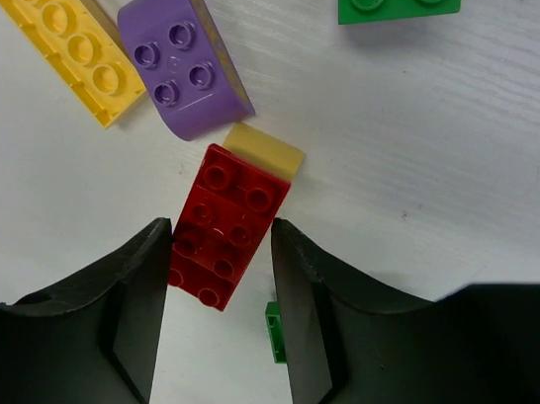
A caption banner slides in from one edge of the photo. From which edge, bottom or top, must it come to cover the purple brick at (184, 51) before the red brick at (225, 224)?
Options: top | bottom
top
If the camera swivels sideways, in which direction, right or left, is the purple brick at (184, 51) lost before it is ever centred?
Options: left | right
right
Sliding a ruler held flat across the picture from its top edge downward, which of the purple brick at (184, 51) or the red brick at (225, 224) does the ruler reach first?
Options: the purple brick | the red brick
the purple brick
